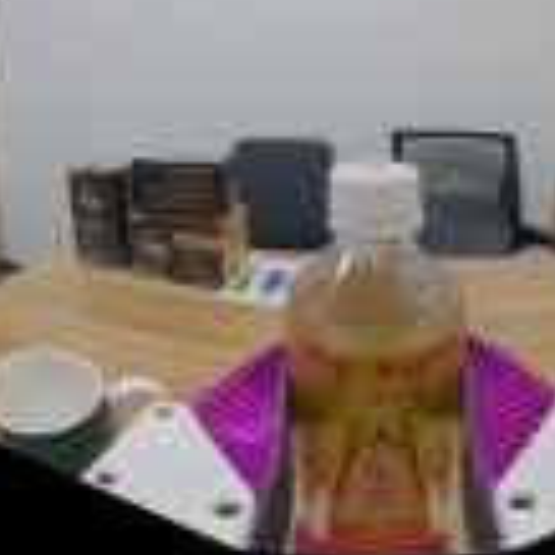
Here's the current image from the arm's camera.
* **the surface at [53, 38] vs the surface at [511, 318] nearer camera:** The surface at [511, 318].
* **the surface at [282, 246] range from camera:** 1.5 m.
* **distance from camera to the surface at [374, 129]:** 1.6 m.
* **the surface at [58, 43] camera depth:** 1.7 m.
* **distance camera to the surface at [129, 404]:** 0.4 m.
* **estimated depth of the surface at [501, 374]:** 0.1 m.
